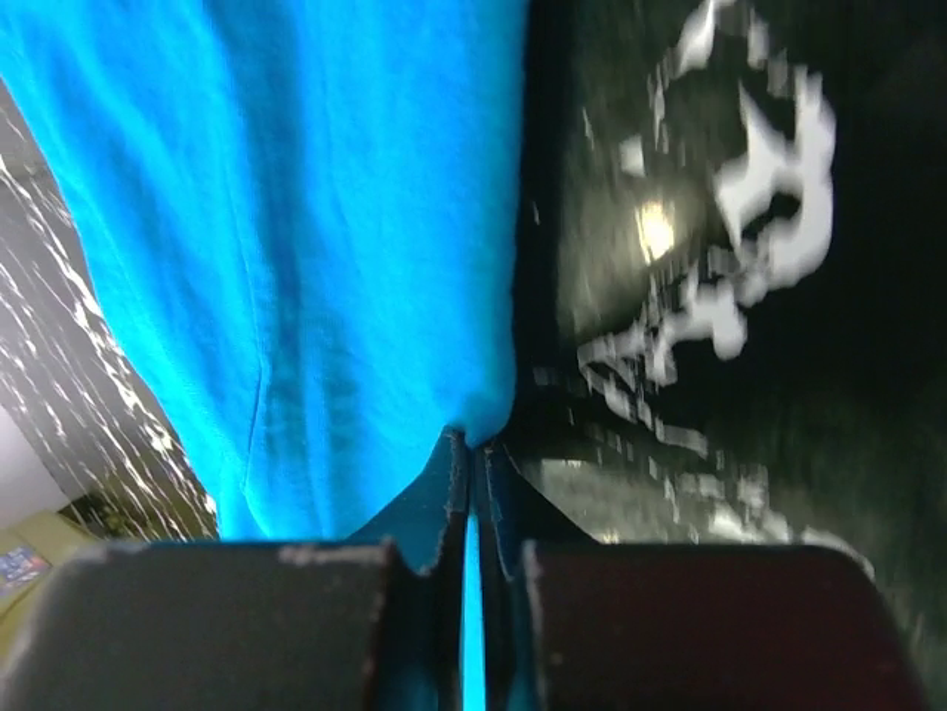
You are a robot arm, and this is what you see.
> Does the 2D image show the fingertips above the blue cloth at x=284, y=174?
No.
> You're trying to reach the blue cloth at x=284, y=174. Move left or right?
Left.
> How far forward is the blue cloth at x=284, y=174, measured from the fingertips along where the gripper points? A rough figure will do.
5 centimeters.
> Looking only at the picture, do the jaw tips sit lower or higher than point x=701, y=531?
Higher.
